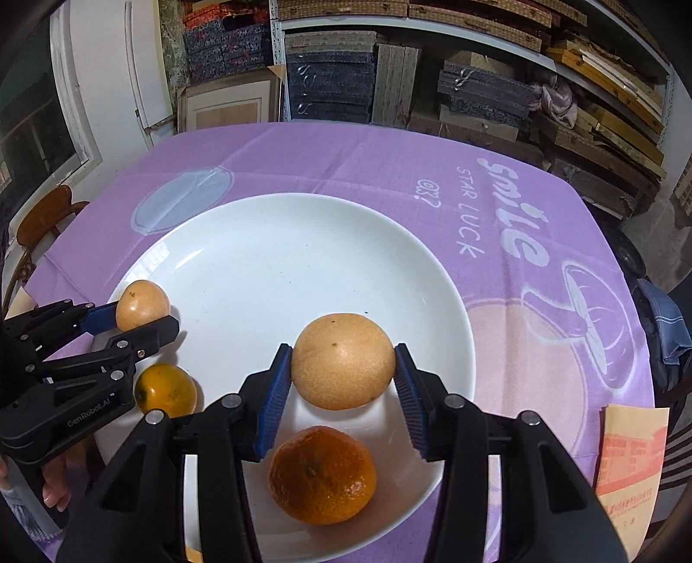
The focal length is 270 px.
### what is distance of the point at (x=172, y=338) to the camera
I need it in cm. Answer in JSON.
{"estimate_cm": 14.8}

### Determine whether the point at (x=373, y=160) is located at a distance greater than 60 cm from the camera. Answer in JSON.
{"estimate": false}

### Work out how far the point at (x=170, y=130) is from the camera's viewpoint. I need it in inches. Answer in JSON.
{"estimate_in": 42.4}

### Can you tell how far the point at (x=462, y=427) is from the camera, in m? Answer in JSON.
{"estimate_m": 0.062}

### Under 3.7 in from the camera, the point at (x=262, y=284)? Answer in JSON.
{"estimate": false}

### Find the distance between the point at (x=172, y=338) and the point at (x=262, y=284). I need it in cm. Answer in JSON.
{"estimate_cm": 8.0}

